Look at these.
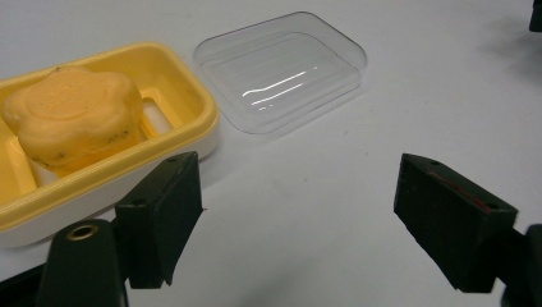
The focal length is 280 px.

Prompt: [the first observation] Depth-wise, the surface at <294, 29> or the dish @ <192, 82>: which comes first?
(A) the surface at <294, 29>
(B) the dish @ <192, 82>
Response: (B) the dish @ <192, 82>

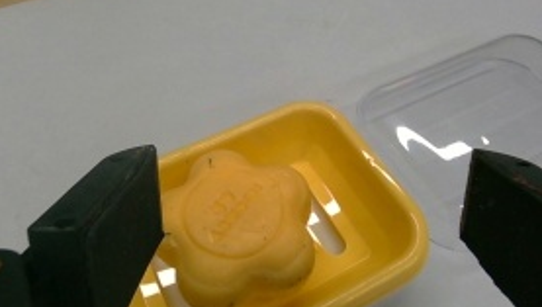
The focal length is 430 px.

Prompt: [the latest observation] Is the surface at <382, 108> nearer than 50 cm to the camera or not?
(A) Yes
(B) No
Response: (A) Yes

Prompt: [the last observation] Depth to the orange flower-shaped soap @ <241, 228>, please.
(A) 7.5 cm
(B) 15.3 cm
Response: (B) 15.3 cm

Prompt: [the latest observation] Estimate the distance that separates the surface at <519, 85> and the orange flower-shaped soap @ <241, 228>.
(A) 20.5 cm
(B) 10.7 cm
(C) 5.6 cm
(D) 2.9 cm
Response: (A) 20.5 cm

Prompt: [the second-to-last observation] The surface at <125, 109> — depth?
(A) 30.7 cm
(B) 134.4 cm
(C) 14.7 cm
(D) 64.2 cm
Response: (C) 14.7 cm

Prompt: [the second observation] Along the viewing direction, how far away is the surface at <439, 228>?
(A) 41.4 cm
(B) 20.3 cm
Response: (B) 20.3 cm

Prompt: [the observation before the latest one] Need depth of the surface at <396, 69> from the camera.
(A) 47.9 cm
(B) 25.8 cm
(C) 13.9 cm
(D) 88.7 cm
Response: (B) 25.8 cm

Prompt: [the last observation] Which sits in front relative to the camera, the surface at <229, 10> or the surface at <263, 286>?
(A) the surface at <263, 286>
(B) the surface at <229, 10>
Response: (A) the surface at <263, 286>

